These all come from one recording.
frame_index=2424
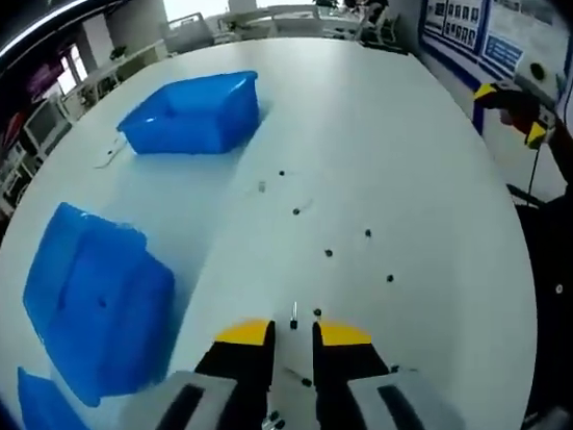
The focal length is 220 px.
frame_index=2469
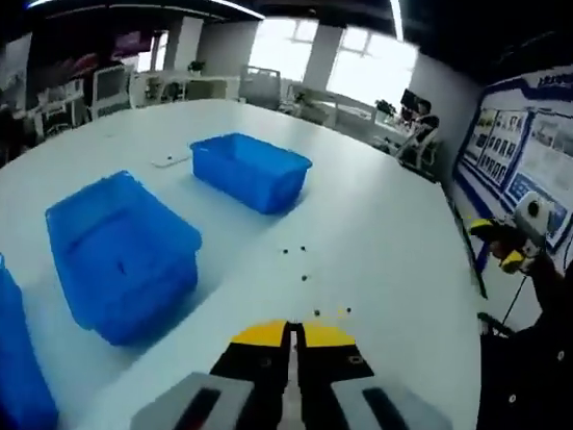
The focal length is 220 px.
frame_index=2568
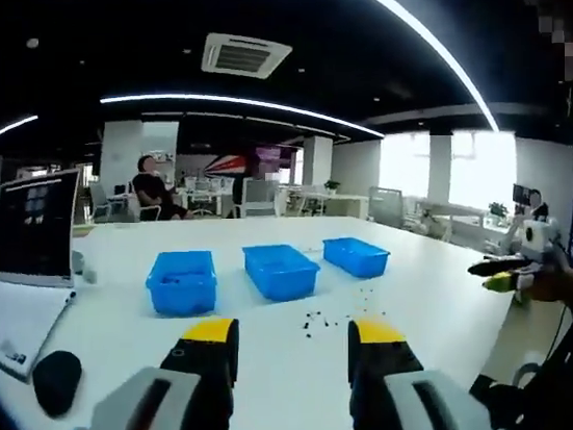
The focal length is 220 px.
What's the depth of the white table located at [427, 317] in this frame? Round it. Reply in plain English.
Roughly 31 centimetres.
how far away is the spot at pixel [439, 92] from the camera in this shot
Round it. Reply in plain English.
That's 237 centimetres.
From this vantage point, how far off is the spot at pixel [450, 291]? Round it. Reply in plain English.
Around 39 centimetres.
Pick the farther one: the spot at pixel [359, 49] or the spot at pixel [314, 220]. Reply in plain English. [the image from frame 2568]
The spot at pixel [359, 49].
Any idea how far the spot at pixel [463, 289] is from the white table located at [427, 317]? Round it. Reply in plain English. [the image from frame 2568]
approx 20 centimetres
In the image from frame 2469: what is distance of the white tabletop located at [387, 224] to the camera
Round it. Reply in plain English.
It's 35 centimetres away.
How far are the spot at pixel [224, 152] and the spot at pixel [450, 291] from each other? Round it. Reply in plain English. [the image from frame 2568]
The distance is about 533 centimetres.
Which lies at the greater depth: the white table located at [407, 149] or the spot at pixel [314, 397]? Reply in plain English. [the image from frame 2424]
The white table located at [407, 149], it's more distant.
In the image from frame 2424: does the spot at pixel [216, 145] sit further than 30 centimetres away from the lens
No.
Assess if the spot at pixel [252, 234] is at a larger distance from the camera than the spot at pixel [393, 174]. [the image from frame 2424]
No.
